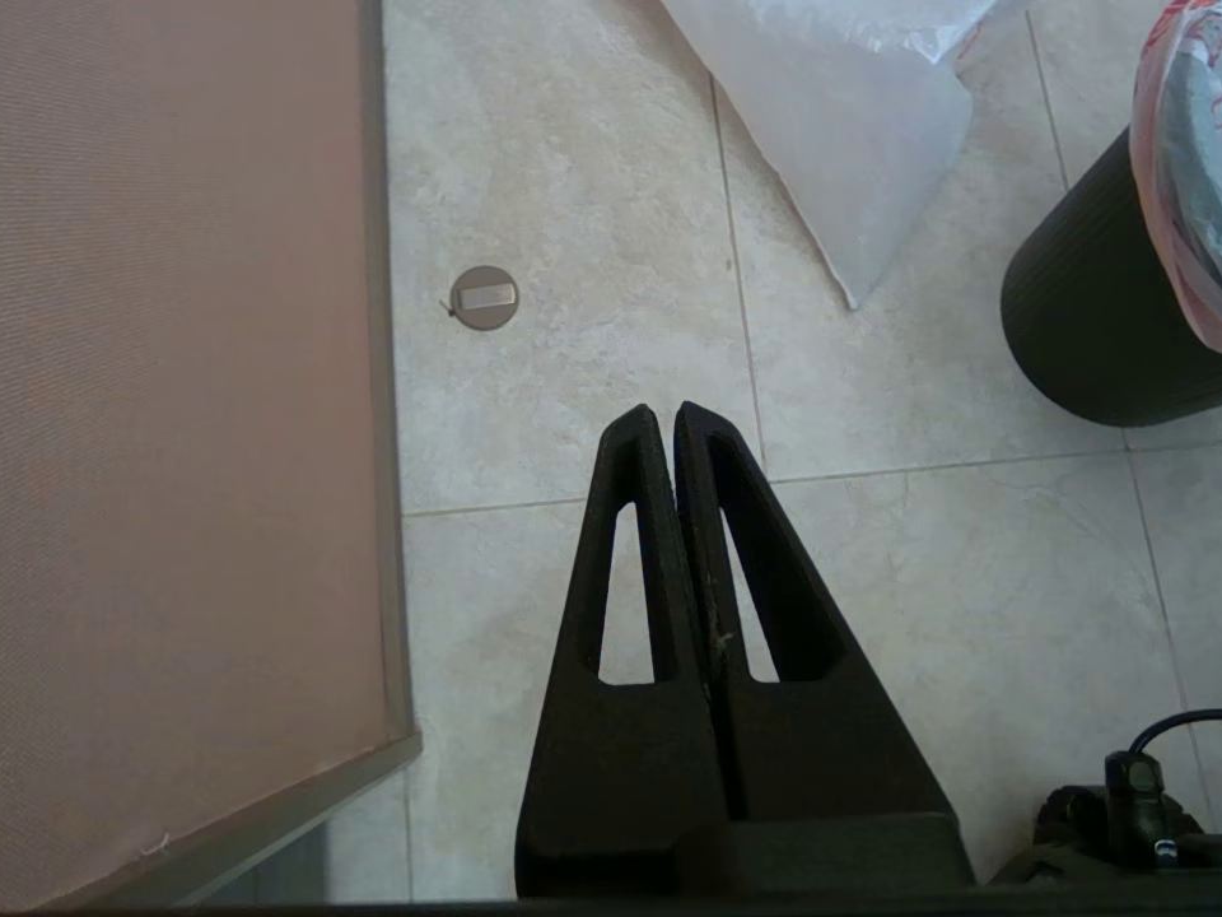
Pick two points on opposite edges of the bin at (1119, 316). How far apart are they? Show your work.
True size ≈ 19.0 cm
Endpoints: (1048, 216), (1189, 415)
Size in the image = sqrt((1189 - 1048)^2 + (415 - 216)^2) = 244 px
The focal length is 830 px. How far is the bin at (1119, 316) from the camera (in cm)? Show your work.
Distance = focal length * true size / size in the image = 830 * 19.0 / 244 = 64.6 cm
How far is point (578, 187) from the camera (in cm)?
73.2
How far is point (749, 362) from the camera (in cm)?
69.8
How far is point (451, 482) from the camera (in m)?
0.67
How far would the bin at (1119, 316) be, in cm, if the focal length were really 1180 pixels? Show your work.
Distance = focal length * true size / size in the image = 1180 * 19.0 / 244 = 91.9 cm
